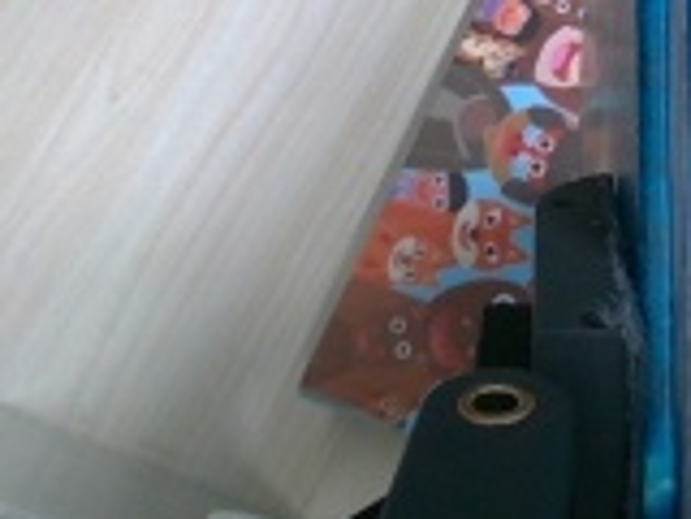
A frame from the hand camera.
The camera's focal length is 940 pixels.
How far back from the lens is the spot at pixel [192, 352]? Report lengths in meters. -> 0.415
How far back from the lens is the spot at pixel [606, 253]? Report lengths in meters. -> 0.091
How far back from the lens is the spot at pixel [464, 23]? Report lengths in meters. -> 0.435
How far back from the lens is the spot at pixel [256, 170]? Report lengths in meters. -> 0.429
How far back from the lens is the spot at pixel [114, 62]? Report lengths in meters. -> 0.447
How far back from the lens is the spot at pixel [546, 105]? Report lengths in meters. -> 0.387
